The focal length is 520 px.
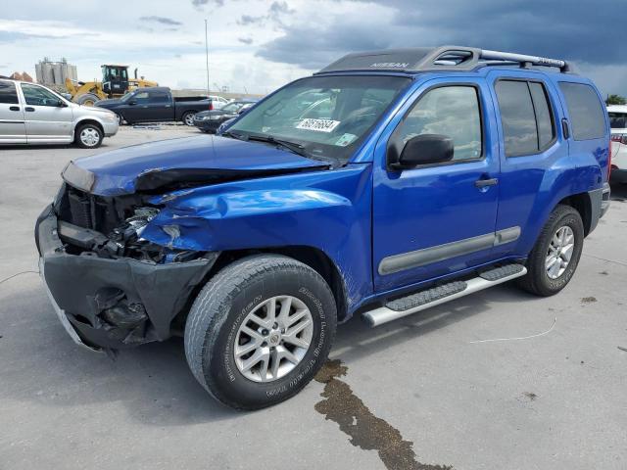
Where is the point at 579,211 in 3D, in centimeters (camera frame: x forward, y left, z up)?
(489, -248, 21)

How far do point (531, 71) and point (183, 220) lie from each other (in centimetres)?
316

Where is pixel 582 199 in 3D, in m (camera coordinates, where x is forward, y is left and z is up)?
(4.77, -2.45, 0.33)

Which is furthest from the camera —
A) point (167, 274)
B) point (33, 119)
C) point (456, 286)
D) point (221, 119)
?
point (221, 119)

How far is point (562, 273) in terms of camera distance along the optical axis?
15.5ft

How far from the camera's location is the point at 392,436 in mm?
2705

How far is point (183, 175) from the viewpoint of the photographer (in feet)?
8.81

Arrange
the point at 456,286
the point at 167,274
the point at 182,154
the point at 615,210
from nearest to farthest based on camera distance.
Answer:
the point at 167,274, the point at 182,154, the point at 456,286, the point at 615,210

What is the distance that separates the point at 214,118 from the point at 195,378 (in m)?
17.3

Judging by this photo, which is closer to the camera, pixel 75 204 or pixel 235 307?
pixel 235 307

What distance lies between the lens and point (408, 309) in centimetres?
333

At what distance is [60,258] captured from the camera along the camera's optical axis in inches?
107

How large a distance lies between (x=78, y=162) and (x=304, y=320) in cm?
183

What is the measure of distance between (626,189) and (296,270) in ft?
33.6

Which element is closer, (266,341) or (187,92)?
(266,341)

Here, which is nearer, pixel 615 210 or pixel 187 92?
pixel 615 210

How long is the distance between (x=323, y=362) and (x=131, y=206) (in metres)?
1.42

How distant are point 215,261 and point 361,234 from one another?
878mm

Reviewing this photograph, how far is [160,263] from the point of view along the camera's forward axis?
2.64 meters

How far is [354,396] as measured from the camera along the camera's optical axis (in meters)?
3.05

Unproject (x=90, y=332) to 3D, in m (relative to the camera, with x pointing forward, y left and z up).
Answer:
(2.81, 1.19, -0.52)

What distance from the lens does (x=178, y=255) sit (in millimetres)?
2668

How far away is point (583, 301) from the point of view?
4.64 m
